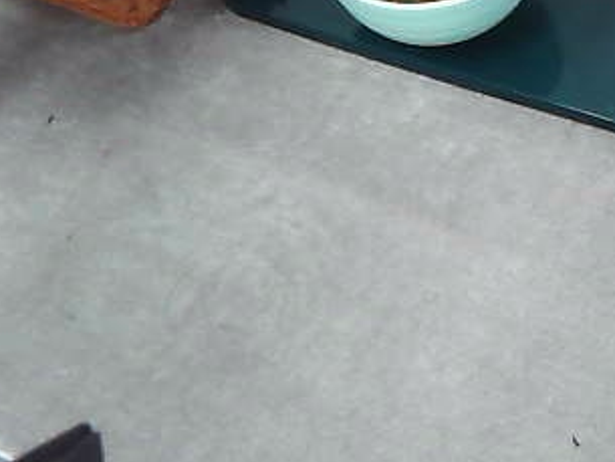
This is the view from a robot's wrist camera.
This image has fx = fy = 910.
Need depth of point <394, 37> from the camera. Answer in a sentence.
From where the picture was taken, point <394, 37> is about 442 mm away.

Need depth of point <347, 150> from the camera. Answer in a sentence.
From where the picture was taken, point <347, 150> is about 451 mm away.

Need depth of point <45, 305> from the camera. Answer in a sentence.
From where the picture was taken, point <45, 305> is about 450 mm away.

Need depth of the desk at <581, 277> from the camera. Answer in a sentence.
From where the picture was taken, the desk at <581, 277> is about 386 mm away.

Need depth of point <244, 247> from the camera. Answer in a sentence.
From where the picture was taken, point <244, 247> is about 438 mm away.

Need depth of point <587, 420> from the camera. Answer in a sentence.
From where the picture was taken, point <587, 420> is about 356 mm away.

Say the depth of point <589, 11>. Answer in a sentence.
The distance between the lens and point <589, 11> is 450 mm.

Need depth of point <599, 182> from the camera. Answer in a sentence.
Along the camera's viewing axis, point <599, 182> is 406 mm out.

